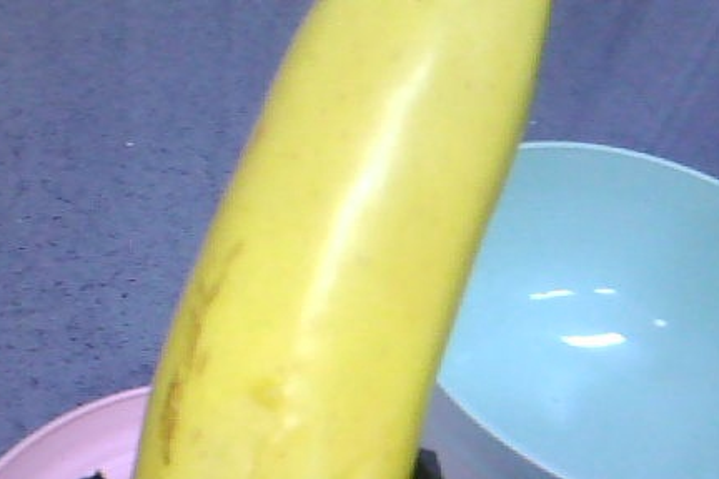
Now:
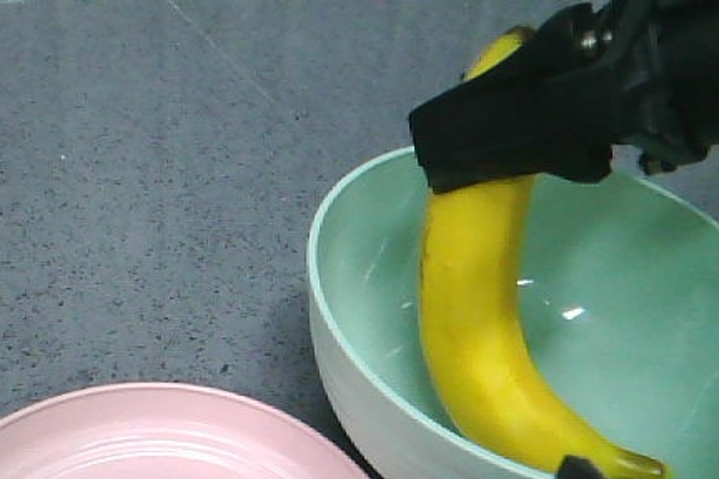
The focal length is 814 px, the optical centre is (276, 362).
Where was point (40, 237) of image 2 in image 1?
[105, 226]
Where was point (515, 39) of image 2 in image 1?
moved
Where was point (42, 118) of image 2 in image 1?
[109, 103]
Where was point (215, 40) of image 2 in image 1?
[285, 24]
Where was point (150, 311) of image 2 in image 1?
hidden
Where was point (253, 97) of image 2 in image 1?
hidden
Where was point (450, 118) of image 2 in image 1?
moved
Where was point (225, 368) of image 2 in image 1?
hidden
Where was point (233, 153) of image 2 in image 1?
hidden
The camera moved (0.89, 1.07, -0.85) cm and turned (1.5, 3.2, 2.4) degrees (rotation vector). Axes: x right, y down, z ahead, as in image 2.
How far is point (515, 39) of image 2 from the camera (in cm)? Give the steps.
Match in image 1: it moved, so can't triangulate
Depth by eye ≈ 28.2 cm
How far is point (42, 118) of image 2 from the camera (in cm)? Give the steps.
Match in image 1: (109, 103)
Lens distortion: small
Without the rotation = (109, 103) rotated by (-1.5, -3.2, -2.4) degrees = (52, 131)
Shift in y = 131 − 118 = 13 px
Pixels from centre = 131 − 362 = -231 px
Depth = (focal length × move down − pixels from centre × move ahead) / shift = (814 × 1.07 − (-231) × (-0.85)) / 13 = (870.98 − 196.35) / 13 = 674.63 / 13 = 51.9 cm
